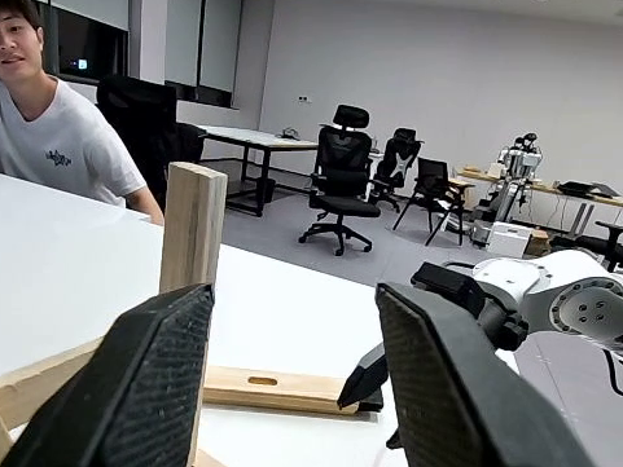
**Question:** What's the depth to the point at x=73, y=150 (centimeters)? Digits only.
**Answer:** 106.4

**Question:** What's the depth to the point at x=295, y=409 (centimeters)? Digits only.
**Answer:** 39.3

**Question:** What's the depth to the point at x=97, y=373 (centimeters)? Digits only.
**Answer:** 5.8

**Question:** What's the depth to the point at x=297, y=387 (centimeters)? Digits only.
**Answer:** 40.2

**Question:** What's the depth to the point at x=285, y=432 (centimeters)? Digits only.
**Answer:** 36.4

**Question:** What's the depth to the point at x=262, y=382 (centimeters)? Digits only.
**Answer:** 40.4

